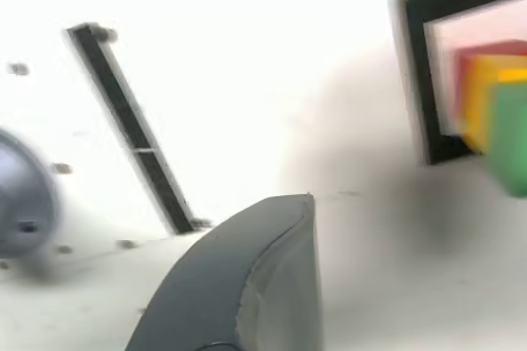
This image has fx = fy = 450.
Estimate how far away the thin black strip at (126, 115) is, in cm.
28.6
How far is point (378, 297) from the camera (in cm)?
36.6
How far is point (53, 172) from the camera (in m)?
0.315
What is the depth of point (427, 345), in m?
0.392
